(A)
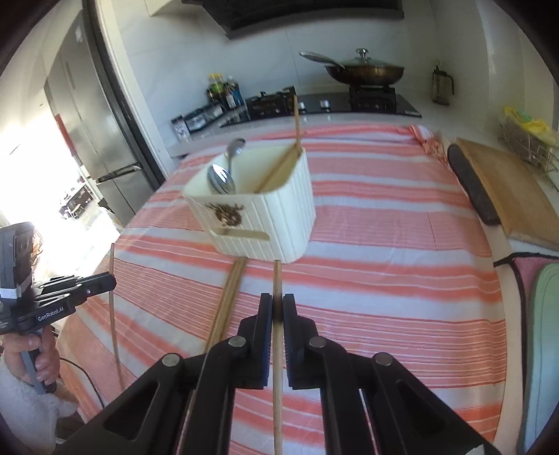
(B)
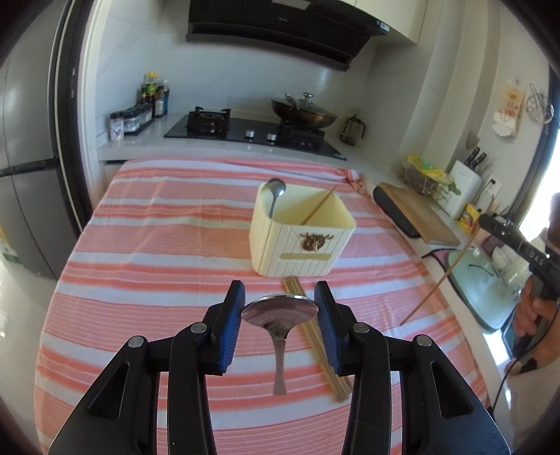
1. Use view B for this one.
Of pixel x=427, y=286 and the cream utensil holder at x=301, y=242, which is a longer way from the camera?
pixel x=427, y=286
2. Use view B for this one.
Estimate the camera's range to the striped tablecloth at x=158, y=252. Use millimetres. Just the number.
356
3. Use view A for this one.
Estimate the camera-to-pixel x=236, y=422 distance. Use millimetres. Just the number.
174
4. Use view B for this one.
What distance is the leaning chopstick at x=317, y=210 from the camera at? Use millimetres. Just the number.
433
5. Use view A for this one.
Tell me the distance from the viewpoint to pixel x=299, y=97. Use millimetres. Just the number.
882
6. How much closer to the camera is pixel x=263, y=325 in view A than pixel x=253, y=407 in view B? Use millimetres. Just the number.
122
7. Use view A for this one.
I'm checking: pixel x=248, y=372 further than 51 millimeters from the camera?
yep
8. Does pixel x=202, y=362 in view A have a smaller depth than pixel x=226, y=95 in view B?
yep
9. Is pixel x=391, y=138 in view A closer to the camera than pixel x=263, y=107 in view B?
yep
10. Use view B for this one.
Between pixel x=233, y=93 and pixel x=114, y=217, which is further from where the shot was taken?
pixel x=233, y=93
